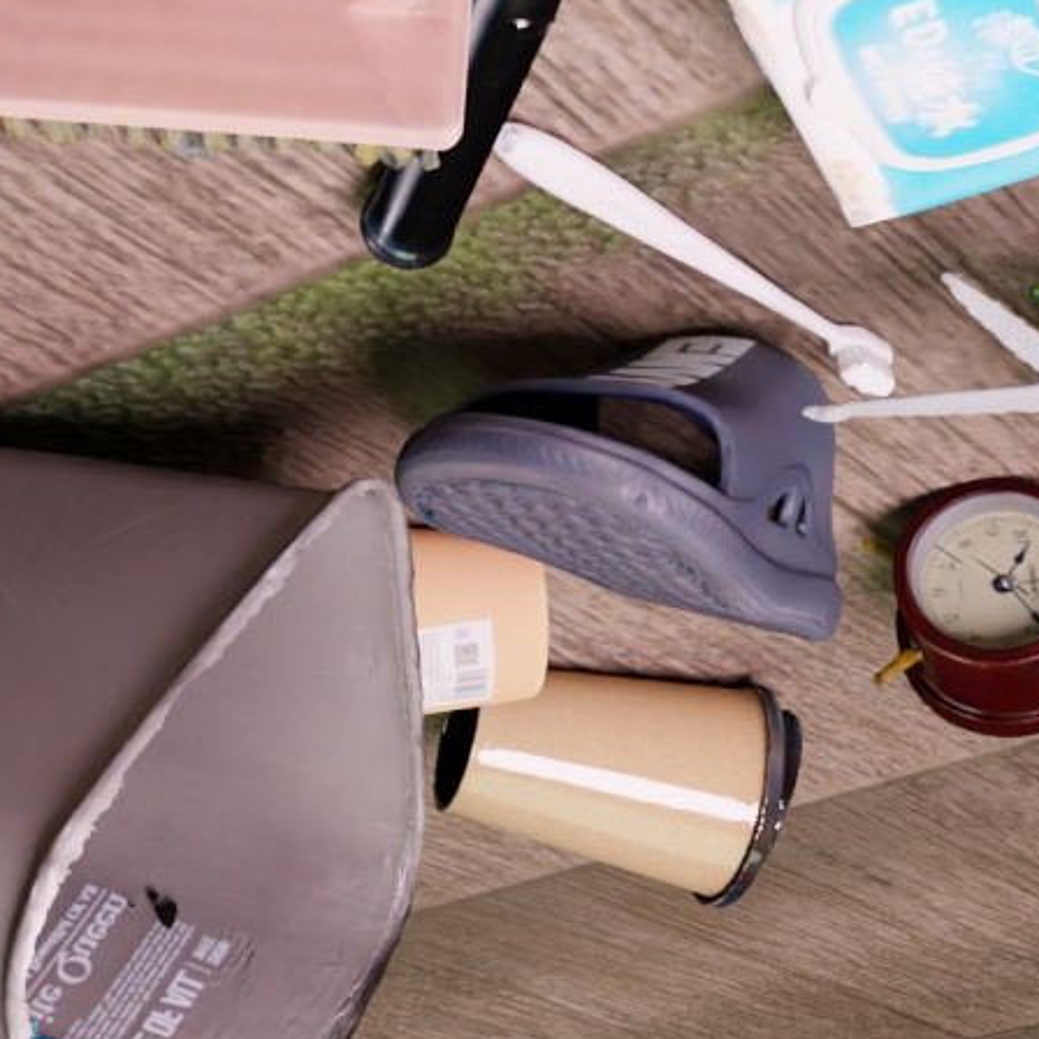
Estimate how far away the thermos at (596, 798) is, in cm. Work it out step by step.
Opposite edges: (451, 714), (781, 826)
Physical size across the view ≈ 14.2 cm
Apparent size = √((781 - 451)² + (826 - 714)²) = 348 px
Focal length ≈ 2130 px
Distance from the camera = focal length · physical size / apparent size = 2130 · 14.2 / 348 = 86.9 cm
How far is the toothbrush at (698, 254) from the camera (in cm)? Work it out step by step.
Opposite edges: (501, 130), (894, 382)
Physical size across the view ≈ 13.6 cm
Apparent size = √((894 - 501)² + (382 - 130)²) = 467 px
Distance from the camera = focal length · physical size / apparent size = 2130 · 13.6 / 467 = 62.0 cm
